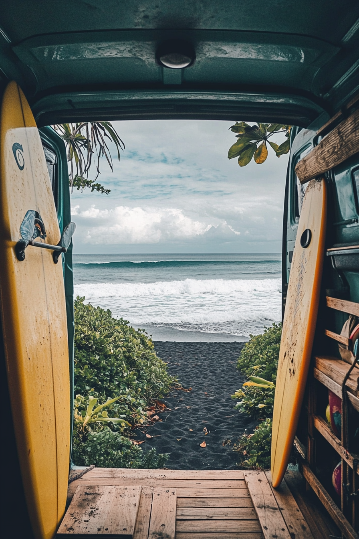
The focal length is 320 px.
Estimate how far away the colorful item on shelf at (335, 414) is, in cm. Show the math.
Edge pixels: (328, 390), (340, 439)
Real span ≈ 27.5 cm
Apparent span = √((340 − 328)² + (439 − 390)²) = 50 px
Distance from the camera = focal length × real span / apparent span = 320 × 27.5 / 50 = 176.0 cm
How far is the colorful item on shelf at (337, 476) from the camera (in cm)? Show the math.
Edge pixels: (339, 461), (340, 496)
Real span ≈ 18.9 cm
Apparent span = √((340 − 339)² + (496 − 461)²) = 35 px
Distance from the camera = focal length × real span / apparent span = 320 × 18.9 / 35 = 172.8 cm
